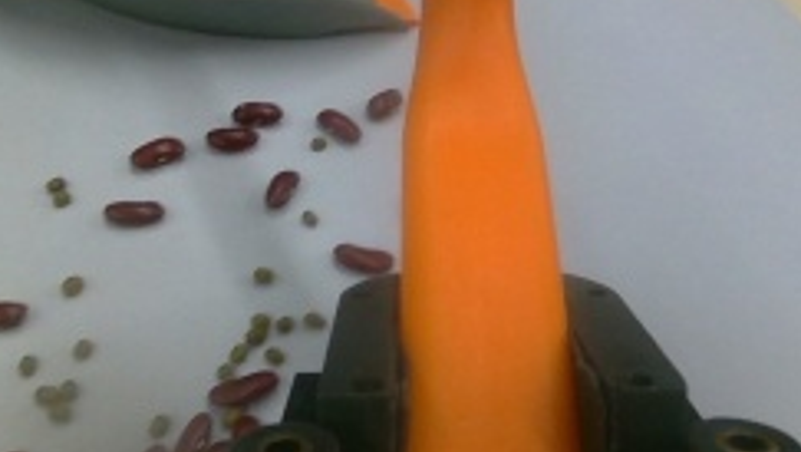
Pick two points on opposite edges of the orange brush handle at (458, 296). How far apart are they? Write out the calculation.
Actual size ~ 1.9 cm
Endpoints: (402, 300), (560, 290)
Size in pixels = sqrt((560 - 402)**2 + (300 - 290)**2) = 158 px
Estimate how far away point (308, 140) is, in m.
0.23
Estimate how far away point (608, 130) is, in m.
0.26
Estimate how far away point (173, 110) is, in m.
0.23
